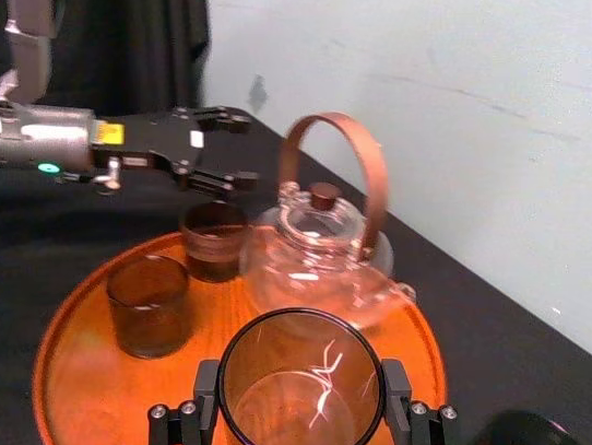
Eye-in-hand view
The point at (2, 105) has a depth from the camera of thirty-five centimetres.
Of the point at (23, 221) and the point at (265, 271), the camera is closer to the point at (265, 271).
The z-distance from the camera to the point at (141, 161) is forty centimetres.
